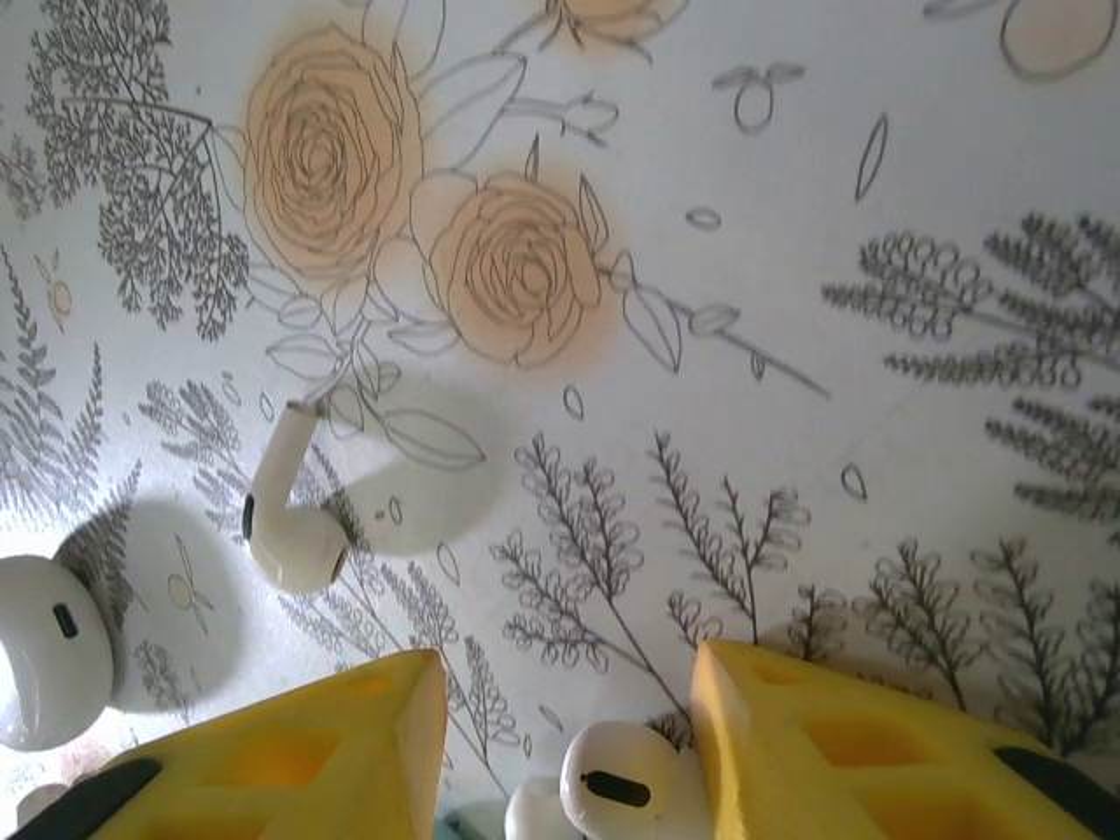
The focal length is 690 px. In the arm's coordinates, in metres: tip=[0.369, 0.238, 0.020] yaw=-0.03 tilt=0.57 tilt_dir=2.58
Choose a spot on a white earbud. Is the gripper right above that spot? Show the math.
White earbud: pixel (623, 781)
Going straight down, the gripper lands at: (601, 651)
Error right in the image ≈ 0.006 m
Error up in the image ≈ -0.015 m
Image right, in the arm's axes = (cos(yaw), sin(yaw)) = (cos(-0.03), sin(-0.03)) = (1.000, -0.030)
Image up, in the arm's axes = (-sin(yaw), cos(yaw)) = (0.030, 1.000)
Move = error right × image right + error up × image up = 0.006 × (1.000, -0.030) + (-0.015) × (0.030, 1.000) = (0.006, -0.015) m
New position = tip + move = (0.369, 0.238) + (0.006, -0.015) = (0.375, 0.223) m
Distance to move = √(0.006² + (-0.015)²) = 0.016 m
Lined up (within 0.02 m)? 0.016 < 0.02, so yes
